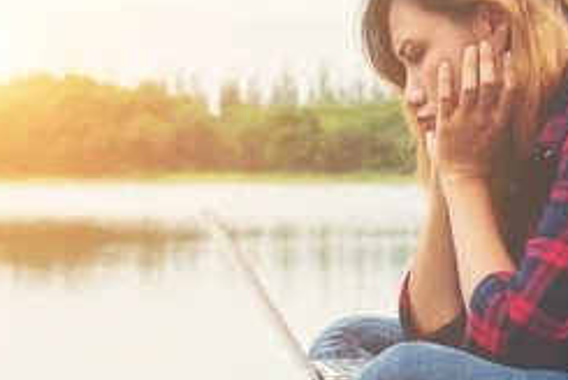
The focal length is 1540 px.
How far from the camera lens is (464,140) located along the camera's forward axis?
2461mm

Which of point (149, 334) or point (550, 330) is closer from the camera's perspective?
point (550, 330)

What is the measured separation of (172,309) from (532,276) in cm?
928

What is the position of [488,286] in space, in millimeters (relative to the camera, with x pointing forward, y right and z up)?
(2328, 310, -146)

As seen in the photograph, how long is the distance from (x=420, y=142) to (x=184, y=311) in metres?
8.56

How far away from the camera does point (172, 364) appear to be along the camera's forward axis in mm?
8733

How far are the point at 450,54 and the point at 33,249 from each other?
15483mm

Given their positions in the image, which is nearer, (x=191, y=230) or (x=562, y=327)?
(x=562, y=327)

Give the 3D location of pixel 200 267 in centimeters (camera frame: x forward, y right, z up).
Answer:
(1524, -82, -76)

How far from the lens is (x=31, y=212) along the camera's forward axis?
29.7m

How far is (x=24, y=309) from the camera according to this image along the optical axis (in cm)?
1130

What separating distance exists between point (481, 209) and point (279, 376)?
6.08 meters

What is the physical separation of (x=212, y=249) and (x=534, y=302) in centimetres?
1612

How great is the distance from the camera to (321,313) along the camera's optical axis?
1056cm

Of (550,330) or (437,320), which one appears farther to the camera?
(437,320)

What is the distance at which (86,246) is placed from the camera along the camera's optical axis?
59.1ft

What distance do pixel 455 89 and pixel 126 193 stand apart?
137ft

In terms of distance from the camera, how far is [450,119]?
2438mm

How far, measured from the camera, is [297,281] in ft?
42.3

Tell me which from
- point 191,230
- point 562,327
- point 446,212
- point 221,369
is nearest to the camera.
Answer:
point 562,327

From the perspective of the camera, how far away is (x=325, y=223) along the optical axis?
2370 cm

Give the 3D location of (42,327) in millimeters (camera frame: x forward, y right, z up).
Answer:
(10273, -1586, -908)

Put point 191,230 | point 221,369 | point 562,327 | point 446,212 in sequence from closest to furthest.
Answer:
1. point 562,327
2. point 446,212
3. point 221,369
4. point 191,230
